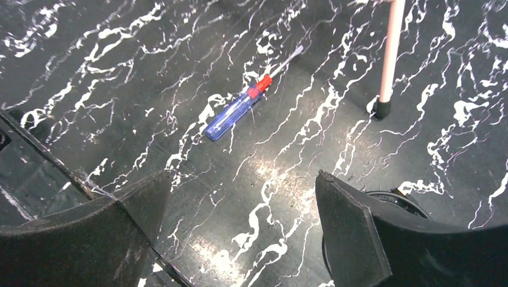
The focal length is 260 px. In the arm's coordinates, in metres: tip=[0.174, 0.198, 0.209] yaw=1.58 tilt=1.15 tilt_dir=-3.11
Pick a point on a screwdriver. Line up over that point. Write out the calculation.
Screwdriver: at (237, 109)
Going straight down, the gripper lands at: (253, 201)
Error right in the image ≈ -0.022 m
Error up in the image ≈ 0.124 m
Image right, in the arm's axes = (cos(yaw), sin(yaw)) = (cos(1.58), sin(1.58)) = (-0.009, 1.000)
Image up, in the arm's axes = (-sin(yaw), cos(yaw)) = (-1.000, -0.009)
Move = error right * image right + error up * image up = -0.022 * (-0.009, 1.000) + 0.124 * (-1.000, -0.009) = (-0.124, -0.023) m
Goal = tip + move = (0.174, 0.198) + (-0.124, -0.023) = (0.050, 0.175) m
Distance to move = sqrt((-0.124)^2 + (-0.023)^2) = 0.126 m
Lined up already (within 0.02 m)? 0.126 >= 0.02, so no
